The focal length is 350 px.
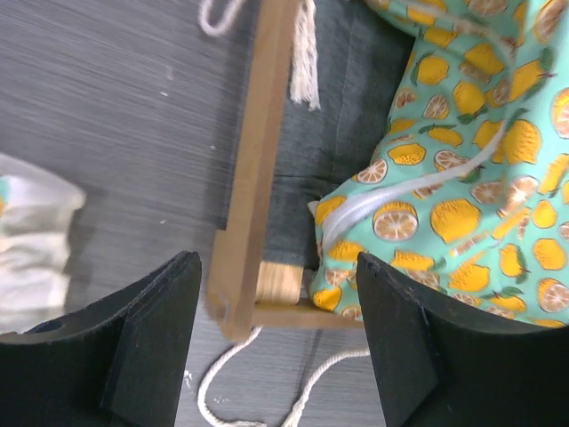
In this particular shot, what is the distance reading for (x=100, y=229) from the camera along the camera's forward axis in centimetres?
26.1

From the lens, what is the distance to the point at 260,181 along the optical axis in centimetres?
19.3

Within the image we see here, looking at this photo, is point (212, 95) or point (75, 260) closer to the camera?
point (75, 260)

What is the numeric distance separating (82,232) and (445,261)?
248 millimetres

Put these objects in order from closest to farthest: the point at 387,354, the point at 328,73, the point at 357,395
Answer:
the point at 387,354, the point at 328,73, the point at 357,395

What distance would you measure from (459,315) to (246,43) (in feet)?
0.96

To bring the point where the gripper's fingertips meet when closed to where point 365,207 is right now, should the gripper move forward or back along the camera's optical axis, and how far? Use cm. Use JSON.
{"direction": "forward", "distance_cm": 4.0}

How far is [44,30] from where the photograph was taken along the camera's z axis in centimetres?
25.0

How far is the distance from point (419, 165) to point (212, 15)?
21.9 cm

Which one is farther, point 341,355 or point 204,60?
point 341,355

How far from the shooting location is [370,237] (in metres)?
0.19

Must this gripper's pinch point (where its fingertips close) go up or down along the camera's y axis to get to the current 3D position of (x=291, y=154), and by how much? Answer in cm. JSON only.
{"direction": "up", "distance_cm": 5.8}

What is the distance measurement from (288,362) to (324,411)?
63 mm

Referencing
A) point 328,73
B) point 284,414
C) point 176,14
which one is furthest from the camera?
point 284,414

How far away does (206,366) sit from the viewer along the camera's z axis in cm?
28.9

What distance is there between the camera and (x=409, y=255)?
0.619ft

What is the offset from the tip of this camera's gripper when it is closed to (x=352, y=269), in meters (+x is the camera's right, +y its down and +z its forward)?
(0.042, 0.013, 0.052)

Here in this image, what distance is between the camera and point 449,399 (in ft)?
0.23

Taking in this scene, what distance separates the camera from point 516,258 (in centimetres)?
20.4

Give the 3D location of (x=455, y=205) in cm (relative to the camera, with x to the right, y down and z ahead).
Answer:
(9.0, -0.5, 18.3)

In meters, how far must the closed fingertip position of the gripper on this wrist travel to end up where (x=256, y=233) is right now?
0.04

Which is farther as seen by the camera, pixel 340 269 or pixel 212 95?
pixel 212 95

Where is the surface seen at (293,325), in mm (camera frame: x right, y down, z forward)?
(5, 65, 208)

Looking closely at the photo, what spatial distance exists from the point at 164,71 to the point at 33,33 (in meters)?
0.09

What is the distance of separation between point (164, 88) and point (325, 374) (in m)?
0.29

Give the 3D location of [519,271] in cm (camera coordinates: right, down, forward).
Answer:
(13.8, 3.3, 20.3)

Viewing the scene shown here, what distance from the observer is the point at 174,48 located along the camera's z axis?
0.28 metres
